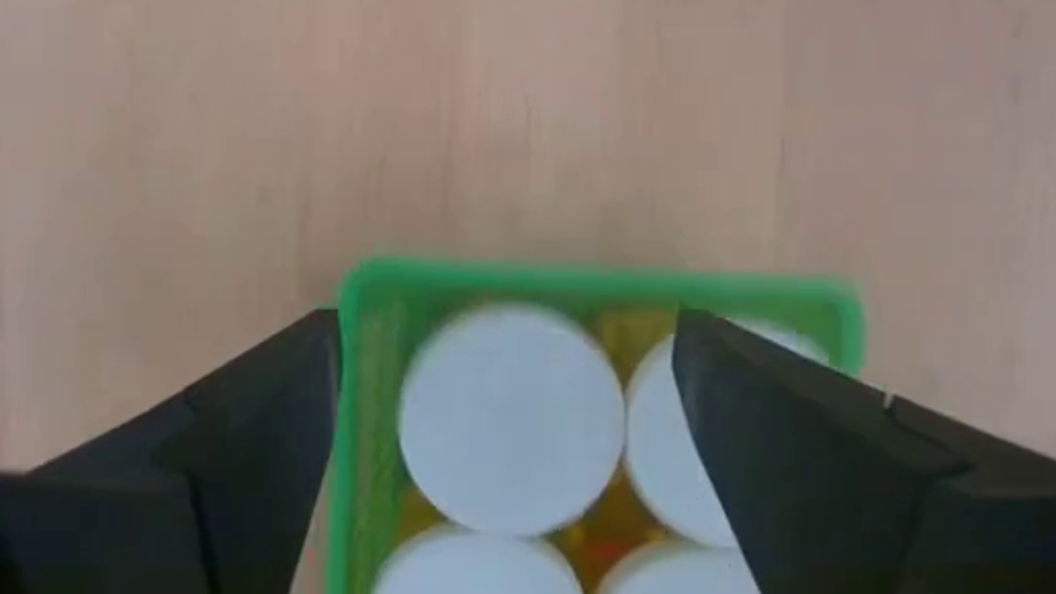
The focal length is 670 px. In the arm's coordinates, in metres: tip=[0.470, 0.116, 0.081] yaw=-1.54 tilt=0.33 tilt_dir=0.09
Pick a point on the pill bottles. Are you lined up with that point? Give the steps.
Pill bottles: pixel (512, 416)
Going straight down, the gripper lands at: (494, 339)
Error right in the image ~ 0.004 m
Error up in the image ~ -0.014 m
Image right, in the arm's axes = (cos(yaw), sin(yaw)) = (cos(-1.54), sin(-1.54)) = (0.031, -1.000)
Image up, in the arm's axes = (-sin(yaw), cos(yaw)) = (1.000, 0.031)
Move = error right * image right + error up * image up = 0.004 * (0.031, -1.000) + (-0.014) * (1.000, 0.031) = (-0.014, -0.004) m
Goal = tip + move = (0.470, 0.116) + (-0.014, -0.004) = (0.456, 0.112) m
Distance to move = sqrt((-0.014)**2 + (-0.004)**2) = 0.015 m
Lined up (within 0.02 m)? 0.015 < 0.02, so yes
